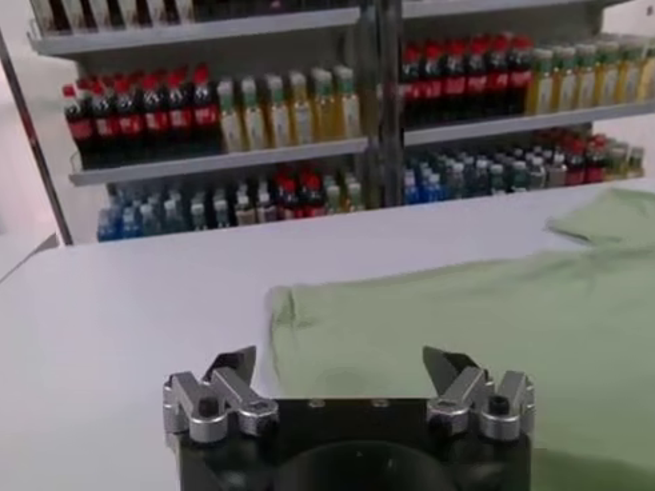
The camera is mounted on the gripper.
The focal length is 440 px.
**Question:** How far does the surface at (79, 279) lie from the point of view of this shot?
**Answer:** 0.46 metres

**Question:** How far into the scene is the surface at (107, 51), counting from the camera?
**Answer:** 1.45 metres

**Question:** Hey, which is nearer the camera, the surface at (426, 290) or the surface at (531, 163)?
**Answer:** the surface at (426, 290)

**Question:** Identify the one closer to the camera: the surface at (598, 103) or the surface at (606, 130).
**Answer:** the surface at (598, 103)

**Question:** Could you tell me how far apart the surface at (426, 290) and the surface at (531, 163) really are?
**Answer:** 1.28 metres

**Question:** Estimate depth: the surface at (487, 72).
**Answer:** 1.37 metres

